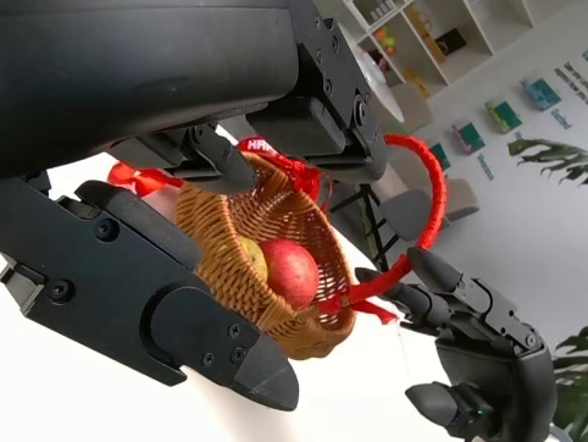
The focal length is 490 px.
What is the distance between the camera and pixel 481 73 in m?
3.72

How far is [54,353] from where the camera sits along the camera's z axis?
290 millimetres

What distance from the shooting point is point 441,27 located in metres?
3.89

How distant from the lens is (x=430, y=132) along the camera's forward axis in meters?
3.78

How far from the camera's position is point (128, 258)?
0.10m

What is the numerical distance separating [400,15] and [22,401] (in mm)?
3900

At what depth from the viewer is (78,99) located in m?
0.06

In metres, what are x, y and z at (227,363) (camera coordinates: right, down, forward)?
(-0.016, 0.033, 0.113)

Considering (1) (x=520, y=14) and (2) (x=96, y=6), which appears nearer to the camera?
(2) (x=96, y=6)

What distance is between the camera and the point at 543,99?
324.4 cm

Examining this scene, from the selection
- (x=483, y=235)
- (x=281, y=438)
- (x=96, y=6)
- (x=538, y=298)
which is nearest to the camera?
(x=96, y=6)

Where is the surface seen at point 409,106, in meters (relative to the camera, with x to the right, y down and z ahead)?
(0.838, -0.829, 3.505)

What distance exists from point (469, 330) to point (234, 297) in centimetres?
16.4

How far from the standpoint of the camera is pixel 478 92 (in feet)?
11.97

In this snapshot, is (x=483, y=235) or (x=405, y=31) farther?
(x=405, y=31)

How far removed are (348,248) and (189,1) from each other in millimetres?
675

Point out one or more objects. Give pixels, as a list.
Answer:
- handle (438,192)
